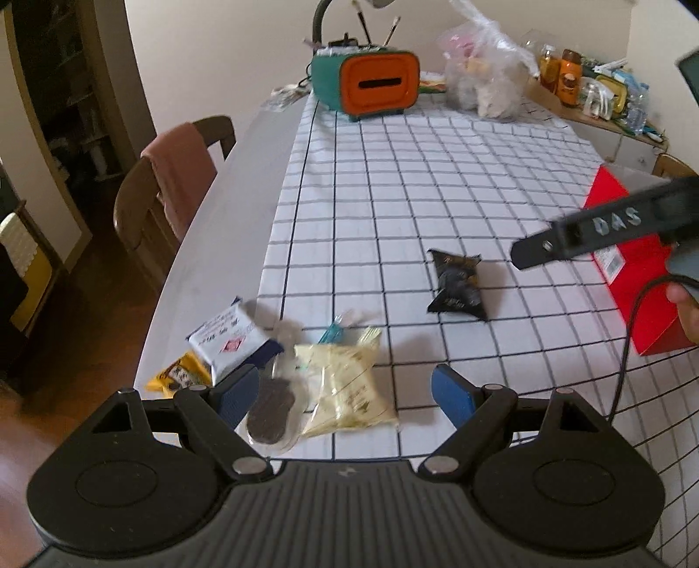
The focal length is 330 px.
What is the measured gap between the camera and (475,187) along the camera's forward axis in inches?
16.80

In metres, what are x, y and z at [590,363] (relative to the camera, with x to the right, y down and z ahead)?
(0.233, 0.068, 0.242)

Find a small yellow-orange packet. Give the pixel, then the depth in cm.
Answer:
(175, 376), 23.1 cm

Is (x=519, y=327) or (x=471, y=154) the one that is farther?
(x=471, y=154)

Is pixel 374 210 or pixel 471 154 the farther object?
pixel 471 154

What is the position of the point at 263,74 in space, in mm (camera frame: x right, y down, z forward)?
(-262, -689, 846)

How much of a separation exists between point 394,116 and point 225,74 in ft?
2.094

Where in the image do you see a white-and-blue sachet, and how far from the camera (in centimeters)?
(230,343), 25.3 centimeters

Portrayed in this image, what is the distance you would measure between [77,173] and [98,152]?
0.363 meters

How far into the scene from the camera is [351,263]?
336 mm

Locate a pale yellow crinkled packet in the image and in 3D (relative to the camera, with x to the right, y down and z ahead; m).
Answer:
(347,387), at (0.001, 0.062, 0.207)

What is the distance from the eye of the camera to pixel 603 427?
6.1cm

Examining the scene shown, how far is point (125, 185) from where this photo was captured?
0.450 meters

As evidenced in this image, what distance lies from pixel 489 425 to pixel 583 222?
10.5cm

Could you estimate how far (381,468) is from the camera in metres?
0.059

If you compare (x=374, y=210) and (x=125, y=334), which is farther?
(x=125, y=334)

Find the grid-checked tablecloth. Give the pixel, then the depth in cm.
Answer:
[437, 184], 43.3 cm

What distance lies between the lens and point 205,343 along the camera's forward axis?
0.256 metres

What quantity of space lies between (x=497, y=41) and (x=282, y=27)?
2.106 ft

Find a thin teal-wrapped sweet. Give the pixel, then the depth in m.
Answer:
(334,332), 0.271 m

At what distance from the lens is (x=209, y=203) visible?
0.430 m

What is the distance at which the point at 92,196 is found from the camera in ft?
6.939

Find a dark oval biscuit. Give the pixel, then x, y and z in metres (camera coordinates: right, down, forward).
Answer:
(273, 409), at (-0.055, 0.088, 0.230)
